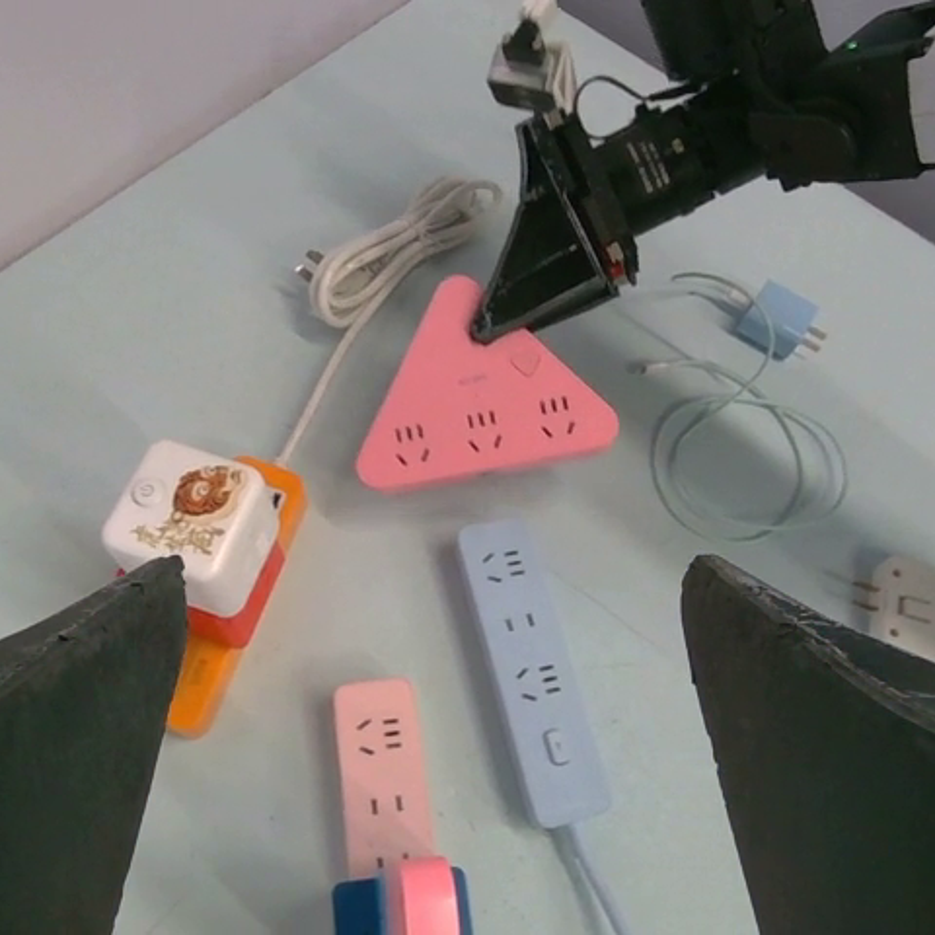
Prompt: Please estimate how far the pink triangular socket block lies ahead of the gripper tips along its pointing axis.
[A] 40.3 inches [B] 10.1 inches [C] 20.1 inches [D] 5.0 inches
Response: [B] 10.1 inches

